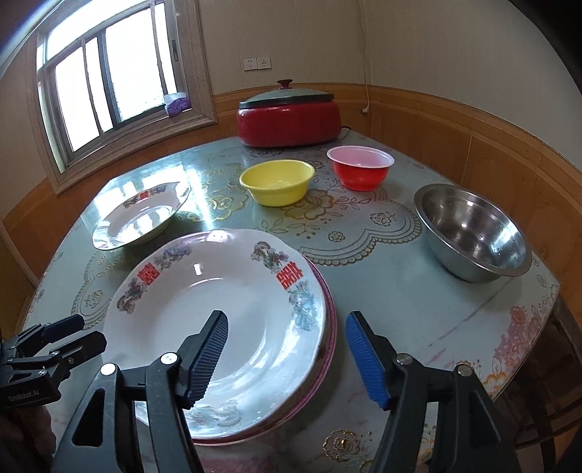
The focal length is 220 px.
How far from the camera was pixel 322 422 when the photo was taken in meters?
0.13

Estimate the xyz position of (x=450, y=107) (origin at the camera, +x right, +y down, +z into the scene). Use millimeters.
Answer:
(911, -821, 792)

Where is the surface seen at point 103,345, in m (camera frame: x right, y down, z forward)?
(-0.141, 0.070, 0.119)

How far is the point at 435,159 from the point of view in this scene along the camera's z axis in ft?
3.54

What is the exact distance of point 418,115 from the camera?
1048 mm

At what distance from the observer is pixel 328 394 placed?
0.480 feet

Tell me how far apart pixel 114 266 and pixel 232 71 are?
136.8 cm

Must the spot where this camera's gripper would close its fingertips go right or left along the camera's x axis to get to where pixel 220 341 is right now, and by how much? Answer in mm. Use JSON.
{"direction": "left", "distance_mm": 34}

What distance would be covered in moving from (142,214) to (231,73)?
1.24m

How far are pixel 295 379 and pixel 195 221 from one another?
0.30 meters

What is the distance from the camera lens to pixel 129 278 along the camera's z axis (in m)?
0.20

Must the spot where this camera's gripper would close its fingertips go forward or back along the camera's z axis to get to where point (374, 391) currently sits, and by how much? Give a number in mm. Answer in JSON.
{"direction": "back", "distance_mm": 58}

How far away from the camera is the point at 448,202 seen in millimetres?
248

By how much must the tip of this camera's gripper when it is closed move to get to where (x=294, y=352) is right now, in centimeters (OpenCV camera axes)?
(0.4, 3.1, 1.6)

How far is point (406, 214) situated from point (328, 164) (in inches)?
9.14

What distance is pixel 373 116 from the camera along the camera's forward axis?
1.44 m

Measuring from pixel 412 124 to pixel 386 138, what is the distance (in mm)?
311

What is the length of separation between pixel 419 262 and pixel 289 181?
25.3cm

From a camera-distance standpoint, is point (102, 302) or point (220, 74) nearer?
point (102, 302)

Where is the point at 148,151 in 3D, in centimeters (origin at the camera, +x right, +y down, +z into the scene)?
(-89.9, -67.7, 115.2)

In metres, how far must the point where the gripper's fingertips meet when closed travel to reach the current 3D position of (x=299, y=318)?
0.04

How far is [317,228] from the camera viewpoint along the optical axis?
0.30 m

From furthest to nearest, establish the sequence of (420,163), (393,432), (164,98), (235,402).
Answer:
(164,98) → (420,163) → (235,402) → (393,432)

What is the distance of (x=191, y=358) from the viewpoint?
0.07 m

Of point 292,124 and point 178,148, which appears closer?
point 292,124

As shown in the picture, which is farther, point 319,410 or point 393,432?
point 319,410

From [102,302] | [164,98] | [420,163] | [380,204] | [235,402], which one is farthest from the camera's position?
[164,98]
